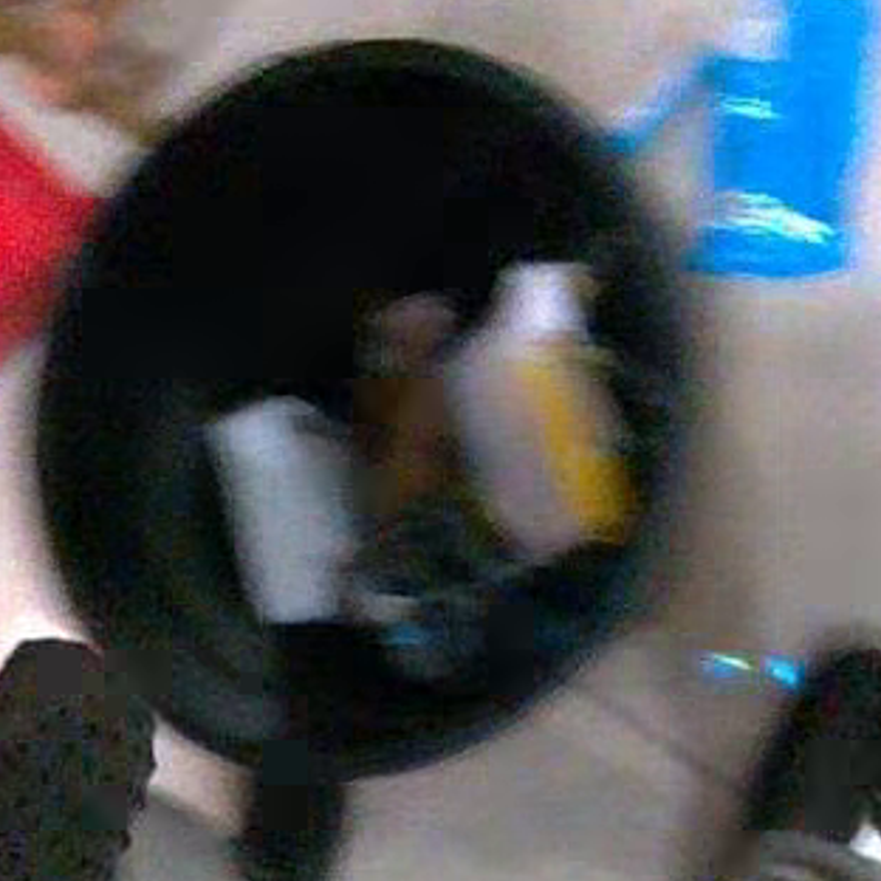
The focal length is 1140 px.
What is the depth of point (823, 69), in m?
0.538
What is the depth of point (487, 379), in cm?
48.7
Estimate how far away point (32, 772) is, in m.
0.081
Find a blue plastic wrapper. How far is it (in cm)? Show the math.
Position in the image: (786, 83)
Opposite edges: (710, 93), (862, 107)
Apparent size = sqrt((862 - 710)^2 + (107 - 93)^2) = 153 px
Real size: about 7.2 cm
Distance from the camera = focal length * real size / apparent size = 1140 * 7.2 / 153 = 53.6 cm
